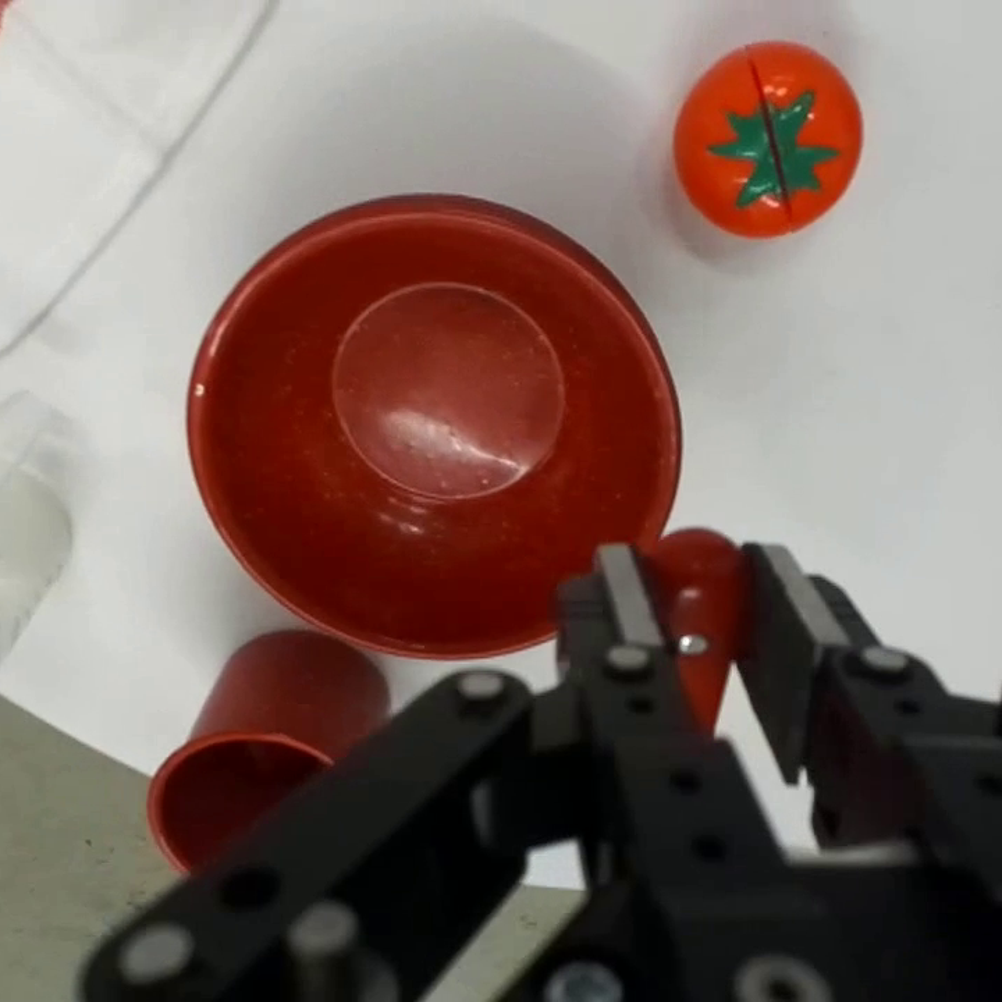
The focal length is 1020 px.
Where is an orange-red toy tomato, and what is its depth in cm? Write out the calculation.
Position in the image: (771, 109)
Edges: (703, 75), (832, 204)
Size in the image = sqrt((832 - 703)**2 + (204 - 75)**2) = 182 px
Actual size ~ 5.7 cm
Depth = focal length * actual size / size in the image = 1020 * 5.7 / 182 = 31.9 cm
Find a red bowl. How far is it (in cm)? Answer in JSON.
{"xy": [437, 422], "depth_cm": 40.1}
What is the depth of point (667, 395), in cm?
32.0
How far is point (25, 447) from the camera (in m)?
0.405
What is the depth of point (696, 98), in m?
0.323
